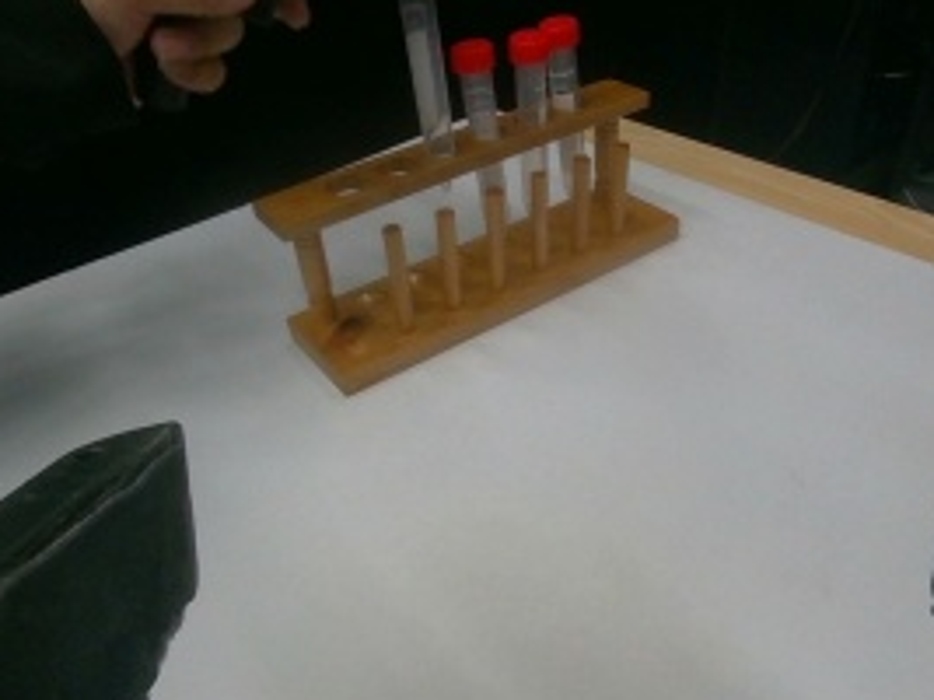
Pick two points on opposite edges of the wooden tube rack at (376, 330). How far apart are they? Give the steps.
Physical span ≈ 8.9 cm
Edge pixels: (450, 160), (506, 318)
Apparent span = √((506 - 450)² + (318 - 160)²) = 168 px
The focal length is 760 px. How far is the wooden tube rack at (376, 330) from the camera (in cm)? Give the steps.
Depth = focal length × physical span / apparent span = 760 × 8.9 / 168 = 40.3 cm
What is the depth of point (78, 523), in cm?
6.7
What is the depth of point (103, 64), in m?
0.326
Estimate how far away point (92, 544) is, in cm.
6.8
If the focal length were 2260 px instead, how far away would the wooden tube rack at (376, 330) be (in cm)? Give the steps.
Depth = focal length × physical span / apparent span = 2260 × 8.9 / 168 = 119.7 cm
